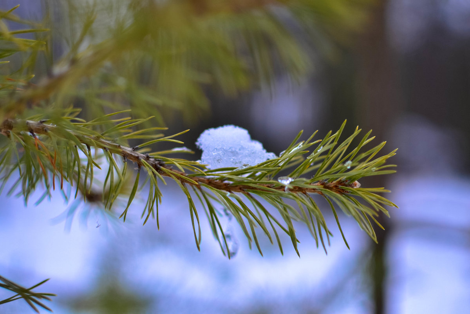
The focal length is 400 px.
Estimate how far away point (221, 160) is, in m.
0.25
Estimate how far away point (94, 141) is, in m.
0.21
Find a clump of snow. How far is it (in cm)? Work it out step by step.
Position in the image: (230, 148)
Edges: (196, 143), (275, 155)
Size in the image = sqrt((275 - 196)^2 + (155 - 143)^2) = 80 px
True size ≈ 5.0 cm
Distance = focal length * true size / size in the image = 400 * 5.0 / 80 = 25.0 cm
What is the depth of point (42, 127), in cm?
21.3
